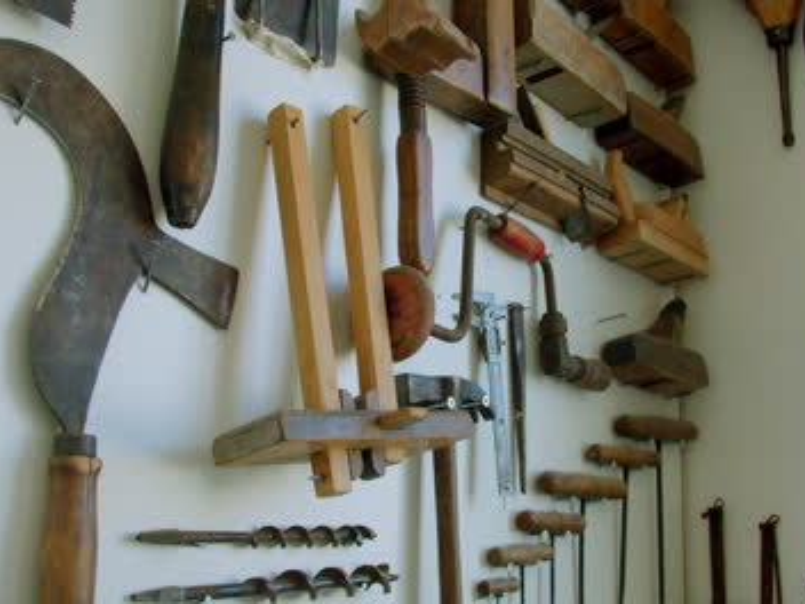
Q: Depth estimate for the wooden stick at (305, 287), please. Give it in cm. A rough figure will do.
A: 88 cm
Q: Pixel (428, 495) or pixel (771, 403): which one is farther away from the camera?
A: pixel (771, 403)
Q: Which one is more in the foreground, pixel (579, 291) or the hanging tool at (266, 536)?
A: the hanging tool at (266, 536)
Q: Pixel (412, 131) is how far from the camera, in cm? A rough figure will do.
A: 100 cm
